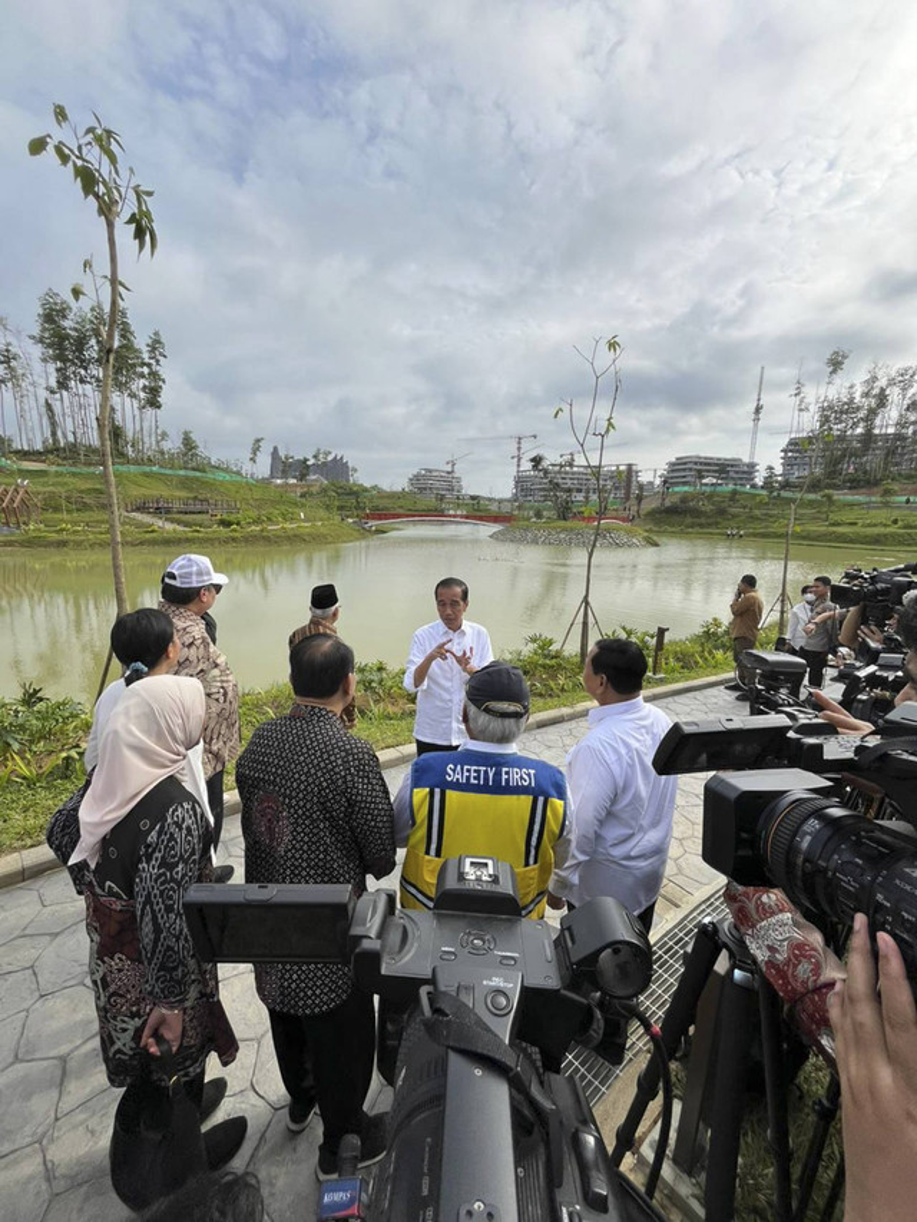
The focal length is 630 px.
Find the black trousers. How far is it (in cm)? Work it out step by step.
Pixel: (328, 1062)
Edge pixels: (324, 1013), (335, 1153)
Apparent size = sqrt((335 - 324)^2 + (1153 - 1013)^2) = 140 px
True size: about 49.0 cm
Distance from the camera = focal length * true size / apparent size = 630 * 49.0 / 140 = 220.5 cm
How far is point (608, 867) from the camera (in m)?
2.617
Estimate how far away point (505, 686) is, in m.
2.120
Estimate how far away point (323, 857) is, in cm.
208.2
